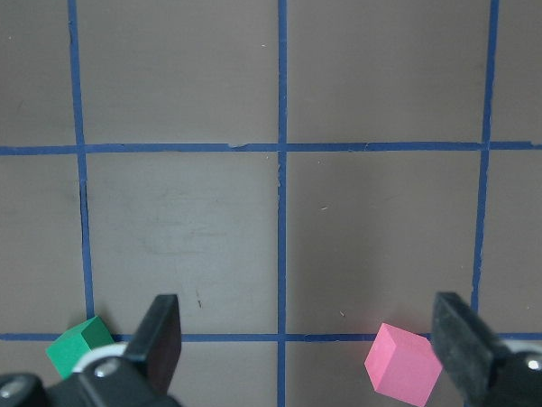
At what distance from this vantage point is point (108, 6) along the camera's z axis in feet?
1.543

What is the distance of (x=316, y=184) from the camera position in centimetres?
49.6

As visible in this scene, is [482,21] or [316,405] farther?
[316,405]

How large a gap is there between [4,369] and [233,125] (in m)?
0.423

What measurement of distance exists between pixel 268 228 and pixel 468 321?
15.36 inches

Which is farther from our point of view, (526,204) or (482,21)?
(526,204)

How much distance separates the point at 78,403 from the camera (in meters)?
0.094

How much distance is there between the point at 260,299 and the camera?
0.518 meters

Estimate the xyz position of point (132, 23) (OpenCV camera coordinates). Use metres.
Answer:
(-0.156, -0.202, 0.473)

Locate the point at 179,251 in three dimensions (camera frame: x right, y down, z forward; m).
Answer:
(-0.111, 0.058, 0.511)

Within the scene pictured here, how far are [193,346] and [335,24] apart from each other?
41.9 centimetres

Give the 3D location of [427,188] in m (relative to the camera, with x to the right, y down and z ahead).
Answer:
(0.185, -0.018, 0.495)

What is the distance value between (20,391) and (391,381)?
44.6 centimetres

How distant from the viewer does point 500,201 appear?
497 millimetres

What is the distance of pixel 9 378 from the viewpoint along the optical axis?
0.095 metres

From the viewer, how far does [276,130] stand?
48.8 cm

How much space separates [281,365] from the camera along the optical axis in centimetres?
53.0

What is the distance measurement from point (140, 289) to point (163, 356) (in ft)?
1.369

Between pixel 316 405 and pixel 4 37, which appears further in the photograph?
pixel 316 405

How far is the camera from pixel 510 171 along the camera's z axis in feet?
1.613

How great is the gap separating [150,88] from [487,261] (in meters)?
0.449
